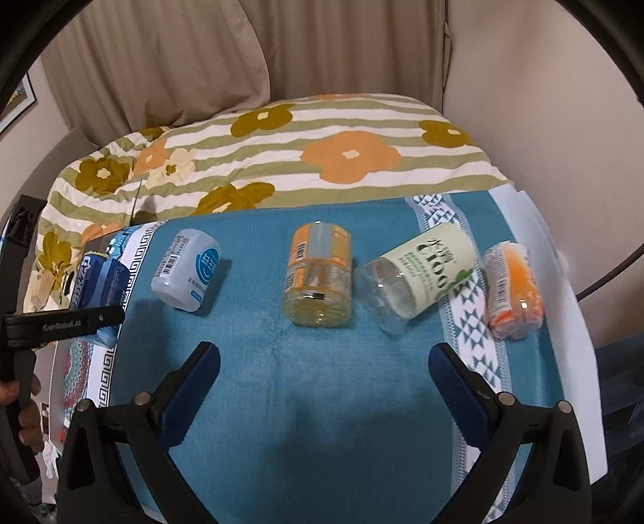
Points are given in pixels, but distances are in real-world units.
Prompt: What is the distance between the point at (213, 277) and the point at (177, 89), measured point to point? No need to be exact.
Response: 132 cm

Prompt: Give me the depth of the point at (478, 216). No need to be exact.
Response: 29 cm

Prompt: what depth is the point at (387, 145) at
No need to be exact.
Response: 68 cm

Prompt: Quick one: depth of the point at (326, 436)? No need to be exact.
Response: 18 cm

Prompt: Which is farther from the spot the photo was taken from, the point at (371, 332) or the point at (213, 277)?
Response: the point at (213, 277)

